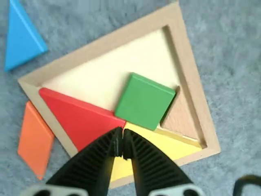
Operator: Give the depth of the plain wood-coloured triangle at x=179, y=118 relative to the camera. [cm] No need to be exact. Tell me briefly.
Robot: Approximately 15 cm.
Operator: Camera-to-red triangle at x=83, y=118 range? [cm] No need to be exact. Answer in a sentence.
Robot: The red triangle at x=83, y=118 sits about 14 cm away.
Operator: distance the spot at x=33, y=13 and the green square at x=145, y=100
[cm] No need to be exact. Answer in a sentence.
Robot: It's about 10 cm.
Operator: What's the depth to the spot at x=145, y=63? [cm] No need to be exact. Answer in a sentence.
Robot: The camera is 13 cm from the spot at x=145, y=63.
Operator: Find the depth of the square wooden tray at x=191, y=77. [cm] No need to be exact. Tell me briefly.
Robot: About 13 cm.
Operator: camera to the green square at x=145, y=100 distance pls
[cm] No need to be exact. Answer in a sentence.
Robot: It's 14 cm away.
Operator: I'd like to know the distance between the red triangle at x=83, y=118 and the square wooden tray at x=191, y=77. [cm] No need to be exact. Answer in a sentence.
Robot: I'd say 9 cm.
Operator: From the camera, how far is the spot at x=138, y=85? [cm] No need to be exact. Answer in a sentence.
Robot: That's 13 cm.
